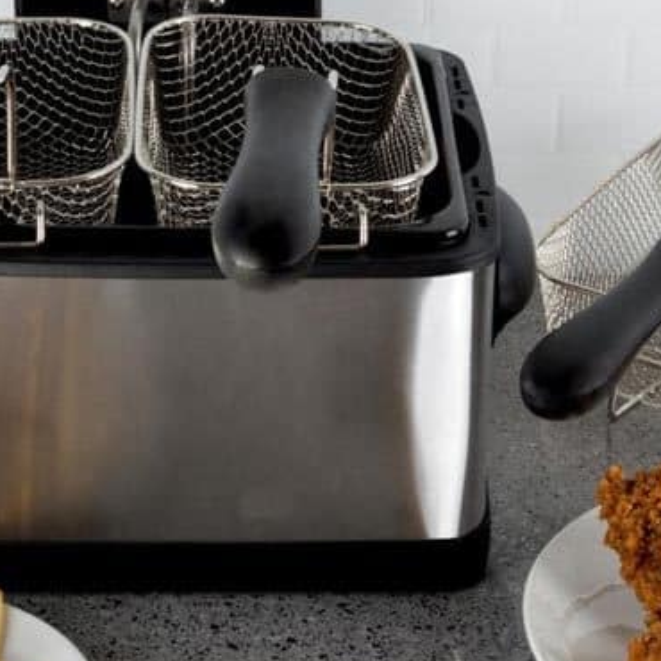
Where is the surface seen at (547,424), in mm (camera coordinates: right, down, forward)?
(149, 64, 1341)

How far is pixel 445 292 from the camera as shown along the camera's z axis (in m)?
1.04

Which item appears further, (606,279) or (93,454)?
(606,279)

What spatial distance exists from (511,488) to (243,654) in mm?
257

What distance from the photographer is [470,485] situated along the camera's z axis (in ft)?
3.61

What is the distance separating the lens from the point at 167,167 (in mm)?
1197

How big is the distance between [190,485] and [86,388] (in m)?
0.08

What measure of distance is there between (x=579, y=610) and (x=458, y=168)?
26cm

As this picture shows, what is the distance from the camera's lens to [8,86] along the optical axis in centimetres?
116

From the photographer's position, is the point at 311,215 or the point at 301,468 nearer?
the point at 311,215

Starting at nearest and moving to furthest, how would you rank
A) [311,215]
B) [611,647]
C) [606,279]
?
1. [311,215]
2. [611,647]
3. [606,279]

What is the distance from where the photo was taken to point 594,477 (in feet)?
4.17

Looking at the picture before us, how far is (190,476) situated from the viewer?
1.09m

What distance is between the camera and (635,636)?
3.37 feet

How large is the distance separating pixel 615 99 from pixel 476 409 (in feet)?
1.80

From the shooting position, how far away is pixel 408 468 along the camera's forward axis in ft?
3.56

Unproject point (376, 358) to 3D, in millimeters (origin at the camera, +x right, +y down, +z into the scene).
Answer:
(24, 15, 1053)

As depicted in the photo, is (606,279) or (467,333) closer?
(467,333)

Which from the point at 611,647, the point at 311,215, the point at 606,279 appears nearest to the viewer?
the point at 311,215

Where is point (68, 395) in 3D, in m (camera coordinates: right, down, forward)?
(-0.14, 0.04, 1.06)

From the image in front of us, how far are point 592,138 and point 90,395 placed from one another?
0.63m

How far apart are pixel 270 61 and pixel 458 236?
0.27 m

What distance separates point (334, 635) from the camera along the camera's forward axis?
109cm
